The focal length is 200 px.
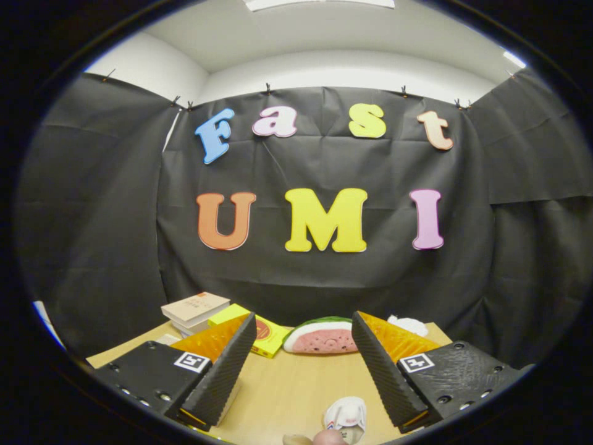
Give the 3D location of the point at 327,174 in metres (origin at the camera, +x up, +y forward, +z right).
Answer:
(0.235, 0.821, 0.131)

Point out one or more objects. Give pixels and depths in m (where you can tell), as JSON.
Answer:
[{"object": "flat yellow box", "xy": [269, 337], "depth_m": 0.555}, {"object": "watermelon-slice toy", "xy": [321, 337], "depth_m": 0.509}, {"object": "shoe", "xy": [345, 413]}]

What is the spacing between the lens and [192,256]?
0.898 meters

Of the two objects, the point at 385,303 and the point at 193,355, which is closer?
the point at 193,355

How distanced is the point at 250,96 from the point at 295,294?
47.98 inches

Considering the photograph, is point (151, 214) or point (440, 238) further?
point (151, 214)

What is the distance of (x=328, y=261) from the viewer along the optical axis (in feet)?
2.650

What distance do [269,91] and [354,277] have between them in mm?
1181

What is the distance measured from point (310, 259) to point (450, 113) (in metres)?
1.242

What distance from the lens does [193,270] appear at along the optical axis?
89.0 cm

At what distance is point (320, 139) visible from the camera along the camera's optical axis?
0.831 metres

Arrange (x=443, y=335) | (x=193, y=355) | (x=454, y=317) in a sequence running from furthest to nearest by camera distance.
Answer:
(x=454, y=317)
(x=443, y=335)
(x=193, y=355)

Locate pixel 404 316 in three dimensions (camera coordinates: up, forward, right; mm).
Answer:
(-509, 736, 499)

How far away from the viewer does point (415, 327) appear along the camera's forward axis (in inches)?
18.28

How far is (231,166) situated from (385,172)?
2.346ft

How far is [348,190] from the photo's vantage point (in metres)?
0.809

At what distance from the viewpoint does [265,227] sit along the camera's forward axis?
86.0 centimetres

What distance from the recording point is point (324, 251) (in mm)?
815
